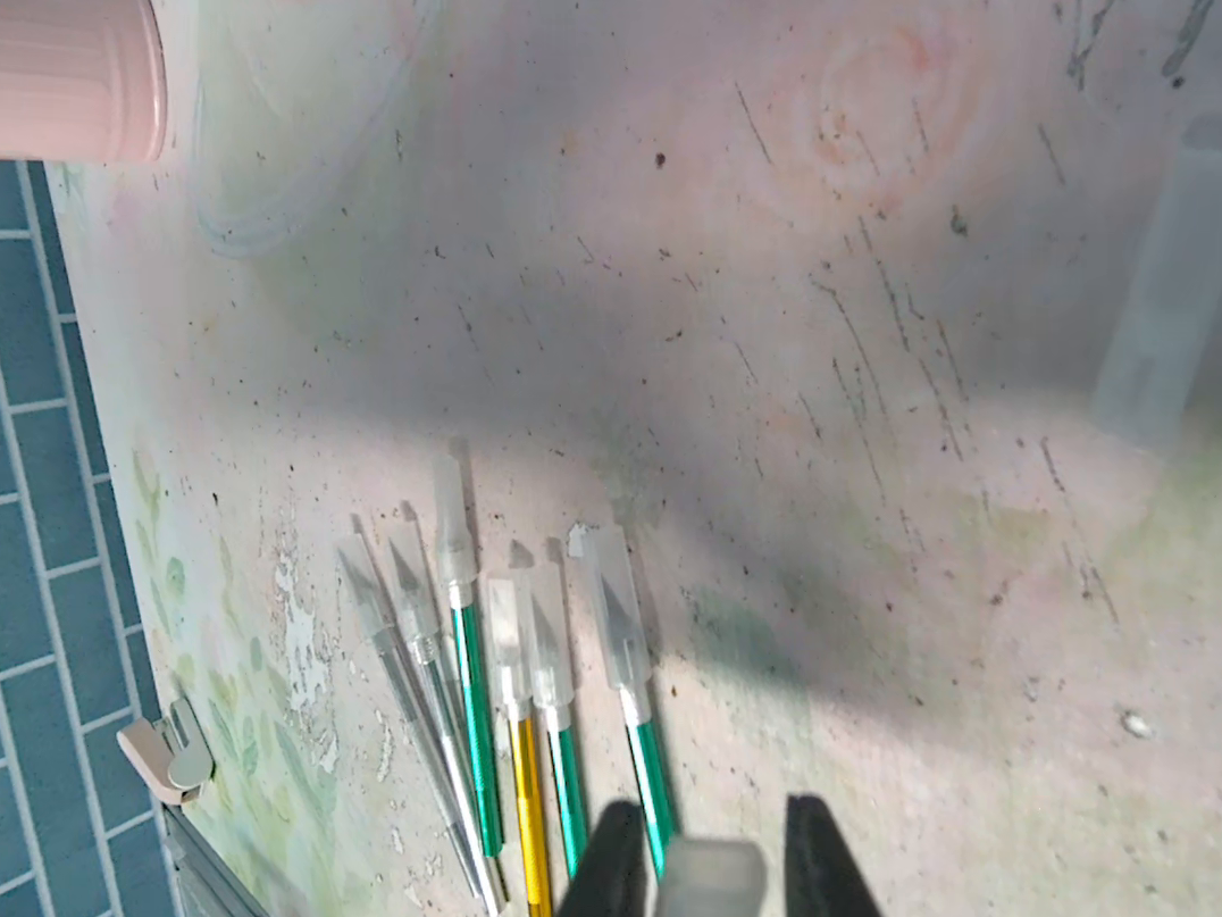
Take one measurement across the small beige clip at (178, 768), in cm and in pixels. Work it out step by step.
Real size ≈ 5.8 cm
Endpoints: (154, 723), (194, 797)
Size in the image = √((194 − 154)² + (797 − 723)²) = 84 px
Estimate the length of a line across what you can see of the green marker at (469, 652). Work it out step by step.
Real size ≈ 13.9 cm
Endpoints: (441, 458), (498, 854)
Size in the image = √((498 − 441)² + (854 − 458)²) = 400 px
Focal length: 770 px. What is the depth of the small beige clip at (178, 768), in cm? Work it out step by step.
Depth = focal length × real size / size in the image = 770 × 5.8 / 84 = 53.2 cm
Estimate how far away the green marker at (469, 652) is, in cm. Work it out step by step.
Depth = focal length × real size / size in the image = 770 × 13.9 / 400 = 26.8 cm
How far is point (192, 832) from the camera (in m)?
0.623
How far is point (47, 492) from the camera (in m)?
0.611
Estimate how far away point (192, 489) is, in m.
0.466
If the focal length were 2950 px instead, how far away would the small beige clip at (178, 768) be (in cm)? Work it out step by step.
Depth = focal length × real size / size in the image = 2950 × 5.8 / 84 = 203.7 cm
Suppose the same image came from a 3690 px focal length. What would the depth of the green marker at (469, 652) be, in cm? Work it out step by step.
Depth = focal length × real size / size in the image = 3690 × 13.9 / 400 = 128.2 cm
